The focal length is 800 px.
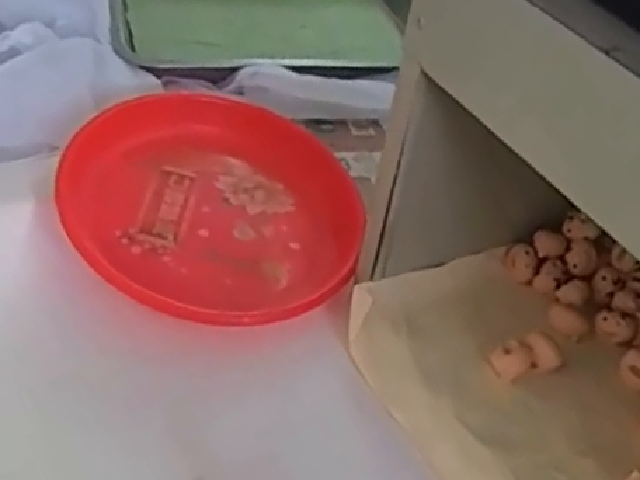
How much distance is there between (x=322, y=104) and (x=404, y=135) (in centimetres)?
26.1

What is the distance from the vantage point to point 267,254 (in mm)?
636

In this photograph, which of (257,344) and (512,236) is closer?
(257,344)

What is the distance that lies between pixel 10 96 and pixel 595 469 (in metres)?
0.552

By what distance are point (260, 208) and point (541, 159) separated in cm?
23.3

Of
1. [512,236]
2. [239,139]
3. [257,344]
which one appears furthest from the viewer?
[239,139]

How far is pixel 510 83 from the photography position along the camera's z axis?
497mm

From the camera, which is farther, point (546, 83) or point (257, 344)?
point (257, 344)

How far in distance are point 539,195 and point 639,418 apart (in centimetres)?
17.1

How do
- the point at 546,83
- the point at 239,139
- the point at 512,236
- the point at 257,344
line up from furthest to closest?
the point at 239,139
the point at 512,236
the point at 257,344
the point at 546,83

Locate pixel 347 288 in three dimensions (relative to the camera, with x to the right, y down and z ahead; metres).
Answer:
(0.020, 0.035, 0.580)

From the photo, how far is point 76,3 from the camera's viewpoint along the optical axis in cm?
81.2

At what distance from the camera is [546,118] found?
0.520m

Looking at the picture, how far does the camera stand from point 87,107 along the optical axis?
0.679m

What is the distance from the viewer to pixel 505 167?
1.834 feet

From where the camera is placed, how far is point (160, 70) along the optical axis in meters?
0.742

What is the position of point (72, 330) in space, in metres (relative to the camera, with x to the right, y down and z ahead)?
(-0.173, 0.063, 0.554)

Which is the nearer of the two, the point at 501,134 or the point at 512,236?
the point at 501,134

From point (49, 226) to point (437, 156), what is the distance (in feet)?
0.911

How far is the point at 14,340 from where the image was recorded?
544mm

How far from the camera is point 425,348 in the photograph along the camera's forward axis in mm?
562

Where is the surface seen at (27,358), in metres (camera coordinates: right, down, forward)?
(-0.200, 0.081, 0.542)

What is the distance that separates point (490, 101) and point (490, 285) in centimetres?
16.5
